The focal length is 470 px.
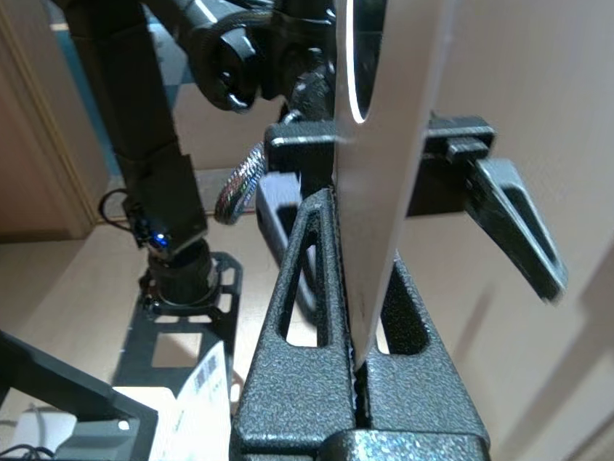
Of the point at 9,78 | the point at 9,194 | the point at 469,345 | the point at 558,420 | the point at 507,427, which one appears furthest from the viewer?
the point at 9,194

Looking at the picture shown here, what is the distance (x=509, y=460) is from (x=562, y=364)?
0.241 meters

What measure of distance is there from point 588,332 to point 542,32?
0.997 feet

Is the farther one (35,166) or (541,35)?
(35,166)

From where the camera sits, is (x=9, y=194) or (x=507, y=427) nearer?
(x=507, y=427)

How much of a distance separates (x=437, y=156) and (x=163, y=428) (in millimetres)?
281

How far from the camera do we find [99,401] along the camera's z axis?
1.047ft

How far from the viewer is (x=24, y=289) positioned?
133.6 cm

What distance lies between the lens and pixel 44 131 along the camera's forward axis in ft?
4.270

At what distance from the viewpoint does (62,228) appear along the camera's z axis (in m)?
1.464

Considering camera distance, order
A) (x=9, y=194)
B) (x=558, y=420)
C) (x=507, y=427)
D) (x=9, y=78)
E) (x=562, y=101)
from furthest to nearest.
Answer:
1. (x=9, y=194)
2. (x=9, y=78)
3. (x=507, y=427)
4. (x=558, y=420)
5. (x=562, y=101)

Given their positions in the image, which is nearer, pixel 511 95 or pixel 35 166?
pixel 511 95

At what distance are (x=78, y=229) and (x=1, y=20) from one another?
0.607 metres

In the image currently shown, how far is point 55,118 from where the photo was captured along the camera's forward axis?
128.5cm

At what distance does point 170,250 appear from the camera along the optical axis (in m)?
0.581

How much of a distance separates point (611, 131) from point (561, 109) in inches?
2.95

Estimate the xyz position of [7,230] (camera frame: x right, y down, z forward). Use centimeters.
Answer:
(-96.3, 0.2, 146.3)

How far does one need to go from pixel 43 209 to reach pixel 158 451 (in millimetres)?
1319

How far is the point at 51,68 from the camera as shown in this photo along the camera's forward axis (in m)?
1.257

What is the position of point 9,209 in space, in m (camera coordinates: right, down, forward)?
(-0.925, -0.064, 1.413)

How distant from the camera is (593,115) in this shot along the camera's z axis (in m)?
0.421

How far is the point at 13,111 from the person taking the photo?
1220mm

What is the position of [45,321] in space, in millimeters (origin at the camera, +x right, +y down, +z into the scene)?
(-705, 244, 1229)
